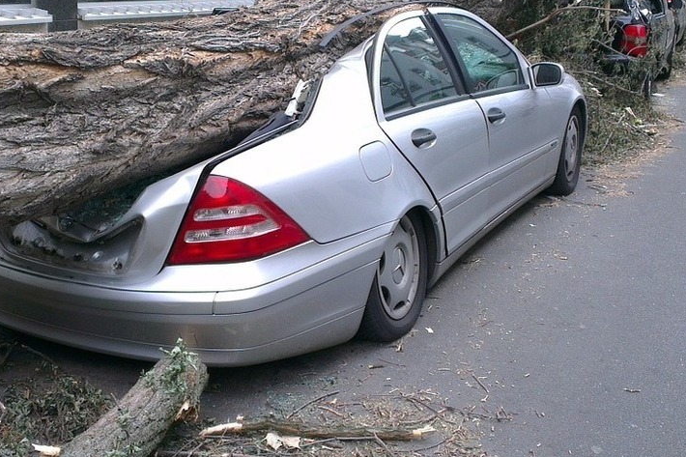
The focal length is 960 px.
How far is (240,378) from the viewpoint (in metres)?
4.28

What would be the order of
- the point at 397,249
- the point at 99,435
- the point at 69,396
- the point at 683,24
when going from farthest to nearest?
the point at 683,24 > the point at 397,249 > the point at 69,396 > the point at 99,435

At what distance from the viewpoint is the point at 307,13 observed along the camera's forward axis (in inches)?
221

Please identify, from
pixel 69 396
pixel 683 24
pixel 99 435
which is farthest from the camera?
pixel 683 24

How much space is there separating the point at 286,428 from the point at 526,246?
10.1ft

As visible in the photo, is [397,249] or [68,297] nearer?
[68,297]

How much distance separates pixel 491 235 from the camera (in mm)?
6552

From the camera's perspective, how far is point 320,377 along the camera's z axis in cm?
432

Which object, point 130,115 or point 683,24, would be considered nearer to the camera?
point 130,115

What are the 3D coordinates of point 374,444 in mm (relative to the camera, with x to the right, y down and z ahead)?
(120, 834, 3737)

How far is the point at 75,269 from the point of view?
398 centimetres

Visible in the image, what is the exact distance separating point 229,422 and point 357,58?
2.05 meters

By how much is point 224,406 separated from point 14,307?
1.02 metres

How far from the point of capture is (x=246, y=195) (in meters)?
3.82

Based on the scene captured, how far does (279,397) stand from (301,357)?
44cm

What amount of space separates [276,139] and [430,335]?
140cm

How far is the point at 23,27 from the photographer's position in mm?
10092

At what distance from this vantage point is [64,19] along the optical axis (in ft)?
34.8

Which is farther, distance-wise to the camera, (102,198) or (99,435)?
(102,198)

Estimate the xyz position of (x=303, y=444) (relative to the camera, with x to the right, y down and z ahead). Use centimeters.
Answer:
(-15, 82, 367)

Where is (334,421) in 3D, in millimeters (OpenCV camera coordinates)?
(-34, 783, 3918)

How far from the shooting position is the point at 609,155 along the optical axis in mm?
9222

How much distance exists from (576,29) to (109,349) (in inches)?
263
